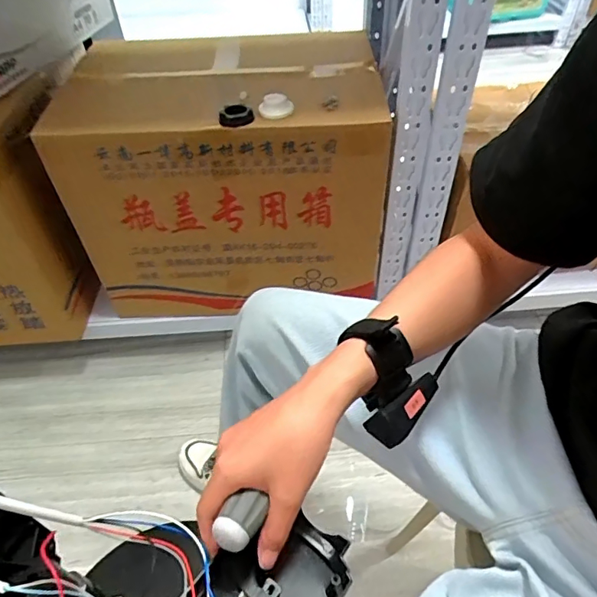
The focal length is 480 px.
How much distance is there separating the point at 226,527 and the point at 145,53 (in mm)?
1031

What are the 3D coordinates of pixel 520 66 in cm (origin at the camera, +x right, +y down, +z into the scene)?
(93.1, -97.3, 203.0)

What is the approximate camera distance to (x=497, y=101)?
1146 millimetres

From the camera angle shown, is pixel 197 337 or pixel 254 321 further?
pixel 197 337

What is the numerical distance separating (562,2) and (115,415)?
2481mm

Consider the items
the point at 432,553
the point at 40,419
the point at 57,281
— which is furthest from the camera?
the point at 40,419

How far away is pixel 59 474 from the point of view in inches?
40.61

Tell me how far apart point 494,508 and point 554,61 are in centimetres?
228.2

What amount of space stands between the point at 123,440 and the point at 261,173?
0.675 m

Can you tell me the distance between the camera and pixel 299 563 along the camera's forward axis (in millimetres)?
376

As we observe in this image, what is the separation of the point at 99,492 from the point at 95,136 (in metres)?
0.687

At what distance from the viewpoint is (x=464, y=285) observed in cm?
40.4

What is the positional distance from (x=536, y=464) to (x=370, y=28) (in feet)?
3.024

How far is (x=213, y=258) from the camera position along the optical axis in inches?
38.87

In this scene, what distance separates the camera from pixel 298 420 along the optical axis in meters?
0.342

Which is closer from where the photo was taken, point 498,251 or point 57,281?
point 498,251

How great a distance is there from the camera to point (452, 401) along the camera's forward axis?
47.7 centimetres

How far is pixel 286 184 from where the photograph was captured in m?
0.844

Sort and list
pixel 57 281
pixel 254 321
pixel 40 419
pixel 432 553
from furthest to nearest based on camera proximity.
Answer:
pixel 40 419 → pixel 57 281 → pixel 432 553 → pixel 254 321

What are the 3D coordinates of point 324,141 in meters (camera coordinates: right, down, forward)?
(0.041, -0.253, 0.780)

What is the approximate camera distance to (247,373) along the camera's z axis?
2.057 feet

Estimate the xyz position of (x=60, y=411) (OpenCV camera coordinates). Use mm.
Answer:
(-564, 268, 1147)
